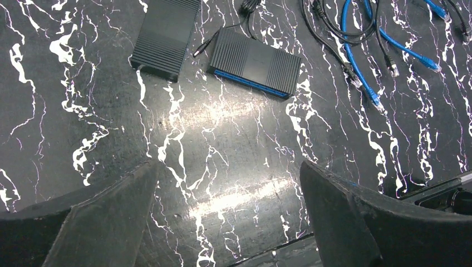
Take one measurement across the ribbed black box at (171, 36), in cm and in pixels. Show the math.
True size ≈ 6.5 cm
Edges: (141, 27), (188, 41)
Apparent size = √((188 − 141)² + (41 − 27)²) = 49 px
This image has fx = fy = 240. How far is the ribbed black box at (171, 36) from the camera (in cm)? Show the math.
Distance from the camera = focal length × true size / apparent size = 240 × 6.5 / 49 = 31.8 cm
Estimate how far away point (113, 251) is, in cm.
9.6
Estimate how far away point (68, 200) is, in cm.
8.1
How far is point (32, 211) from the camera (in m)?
0.07
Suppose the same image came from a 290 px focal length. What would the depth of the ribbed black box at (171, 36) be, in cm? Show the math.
Distance from the camera = focal length × true size / apparent size = 290 × 6.5 / 49 = 38.5 cm
